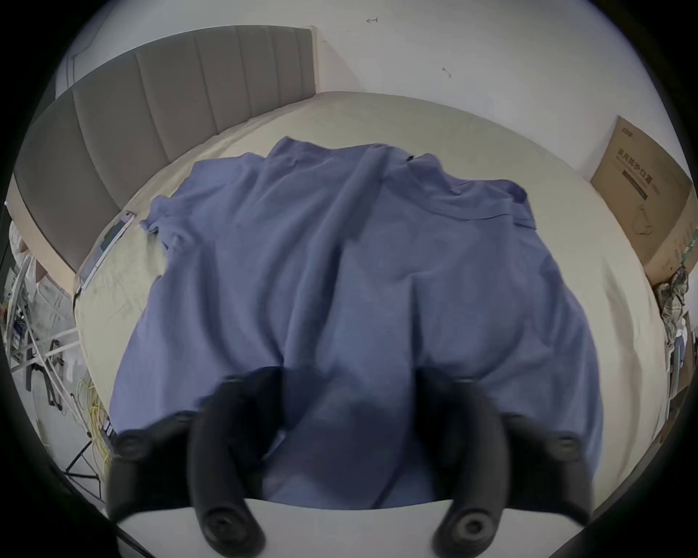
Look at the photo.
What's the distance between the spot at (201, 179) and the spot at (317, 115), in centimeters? roughly 32.6 cm
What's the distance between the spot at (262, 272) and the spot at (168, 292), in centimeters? roughly 11.4 cm
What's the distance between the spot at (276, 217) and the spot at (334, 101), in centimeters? roughly 59.5 cm
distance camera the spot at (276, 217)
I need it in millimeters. Around 201 mm.
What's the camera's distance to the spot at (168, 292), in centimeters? That's 15.9 cm.
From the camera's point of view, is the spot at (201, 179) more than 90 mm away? Yes
